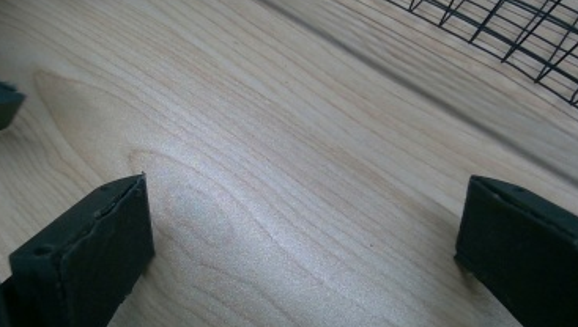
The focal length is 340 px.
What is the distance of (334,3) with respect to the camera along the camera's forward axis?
0.149 meters

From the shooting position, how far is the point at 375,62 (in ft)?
0.437

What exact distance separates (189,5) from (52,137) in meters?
0.078

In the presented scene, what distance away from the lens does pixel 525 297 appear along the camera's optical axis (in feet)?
0.224

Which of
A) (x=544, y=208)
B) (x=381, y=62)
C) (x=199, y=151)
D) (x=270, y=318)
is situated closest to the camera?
(x=544, y=208)

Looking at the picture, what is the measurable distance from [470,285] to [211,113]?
95 mm

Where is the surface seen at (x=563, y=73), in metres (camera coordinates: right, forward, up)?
(0.099, 0.128, 0.033)

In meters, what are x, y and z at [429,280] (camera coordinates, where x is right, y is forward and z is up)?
(0.038, 0.095, -0.032)

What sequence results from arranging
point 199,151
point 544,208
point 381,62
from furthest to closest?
point 381,62, point 199,151, point 544,208

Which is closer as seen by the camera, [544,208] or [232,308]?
[544,208]

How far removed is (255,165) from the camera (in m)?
0.110

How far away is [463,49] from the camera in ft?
0.453

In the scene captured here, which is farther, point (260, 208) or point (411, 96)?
point (411, 96)

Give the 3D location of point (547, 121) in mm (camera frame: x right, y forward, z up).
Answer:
(89, 122, 14)

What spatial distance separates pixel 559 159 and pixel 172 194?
4.93 inches

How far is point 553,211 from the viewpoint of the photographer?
0.067m

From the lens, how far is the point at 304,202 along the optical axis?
10.5 cm

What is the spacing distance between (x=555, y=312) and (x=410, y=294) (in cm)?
3.5

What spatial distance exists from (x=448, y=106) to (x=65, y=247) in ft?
0.398

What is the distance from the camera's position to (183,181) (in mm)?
107

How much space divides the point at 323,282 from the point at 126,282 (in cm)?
5.0

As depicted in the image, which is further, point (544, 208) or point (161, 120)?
point (161, 120)

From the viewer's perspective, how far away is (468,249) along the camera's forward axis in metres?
0.088
